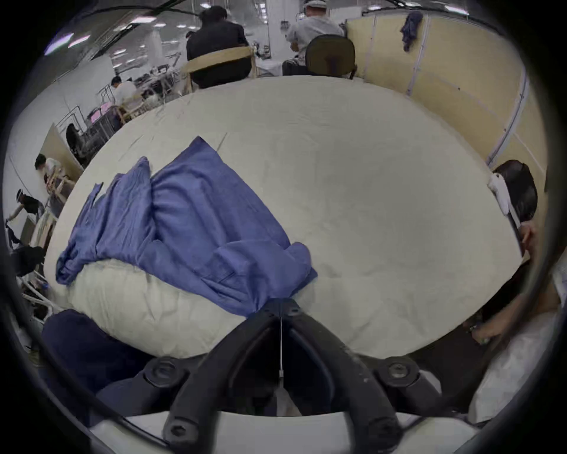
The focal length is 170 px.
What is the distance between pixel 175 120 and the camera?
437mm

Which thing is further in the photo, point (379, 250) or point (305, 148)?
point (305, 148)

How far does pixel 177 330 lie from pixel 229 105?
0.588 meters

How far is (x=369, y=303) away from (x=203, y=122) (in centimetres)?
54.6

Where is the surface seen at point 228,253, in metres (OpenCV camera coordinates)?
(-0.055, 0.025, 0.158)

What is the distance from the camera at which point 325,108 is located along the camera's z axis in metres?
0.383

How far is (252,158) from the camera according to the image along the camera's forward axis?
26.8 centimetres

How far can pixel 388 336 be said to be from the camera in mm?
129

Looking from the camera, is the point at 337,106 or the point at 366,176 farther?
the point at 337,106

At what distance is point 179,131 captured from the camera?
37.0cm

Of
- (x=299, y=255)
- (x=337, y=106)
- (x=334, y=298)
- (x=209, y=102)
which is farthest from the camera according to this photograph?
(x=209, y=102)

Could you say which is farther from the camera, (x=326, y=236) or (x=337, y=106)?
(x=337, y=106)

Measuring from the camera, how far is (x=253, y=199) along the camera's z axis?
21.6cm

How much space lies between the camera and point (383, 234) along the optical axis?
0.186 m

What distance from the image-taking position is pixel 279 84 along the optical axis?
556mm

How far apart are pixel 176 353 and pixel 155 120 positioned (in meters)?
0.859

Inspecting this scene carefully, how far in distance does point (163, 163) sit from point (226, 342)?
386 millimetres

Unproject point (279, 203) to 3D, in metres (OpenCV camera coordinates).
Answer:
(-0.006, -0.031, 0.216)

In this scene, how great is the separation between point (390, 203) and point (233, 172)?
24.1 cm

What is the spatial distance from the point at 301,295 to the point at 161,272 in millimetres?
166

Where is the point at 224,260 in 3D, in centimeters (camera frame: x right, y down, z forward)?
(-6.1, 3.4, 16.5)

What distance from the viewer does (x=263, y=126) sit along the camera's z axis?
327 millimetres

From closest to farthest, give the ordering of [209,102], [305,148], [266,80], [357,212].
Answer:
[357,212] → [305,148] → [209,102] → [266,80]
